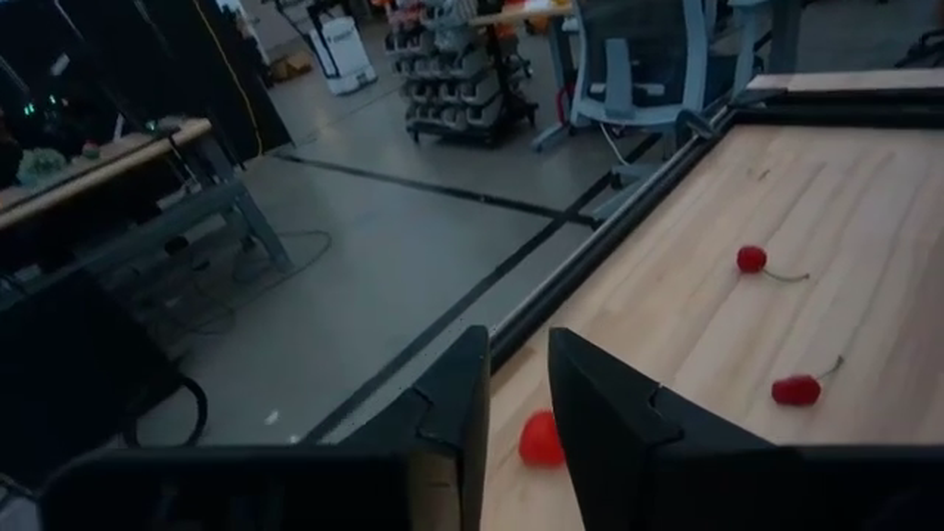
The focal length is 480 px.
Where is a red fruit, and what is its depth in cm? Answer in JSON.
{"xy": [539, 444], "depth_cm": 34.1}
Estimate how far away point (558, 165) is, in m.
2.782
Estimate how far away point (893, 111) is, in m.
0.572
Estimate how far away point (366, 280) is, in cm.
234.4
